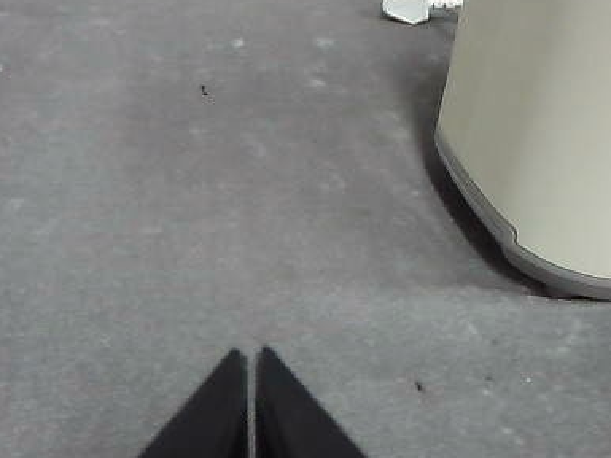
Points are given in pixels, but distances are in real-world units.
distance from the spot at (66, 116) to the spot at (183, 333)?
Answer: approximately 20.1 centimeters
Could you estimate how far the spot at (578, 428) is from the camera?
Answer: approximately 27.4 centimeters
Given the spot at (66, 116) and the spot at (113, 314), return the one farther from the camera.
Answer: the spot at (66, 116)
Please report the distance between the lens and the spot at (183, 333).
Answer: approximately 29.4 centimeters
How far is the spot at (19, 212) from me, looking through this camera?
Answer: approximately 34.9 centimeters
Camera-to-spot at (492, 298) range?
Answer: approximately 32.8 centimeters
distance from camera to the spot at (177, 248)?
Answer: approximately 33.6 centimeters
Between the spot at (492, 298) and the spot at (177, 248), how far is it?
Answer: approximately 14.4 centimeters
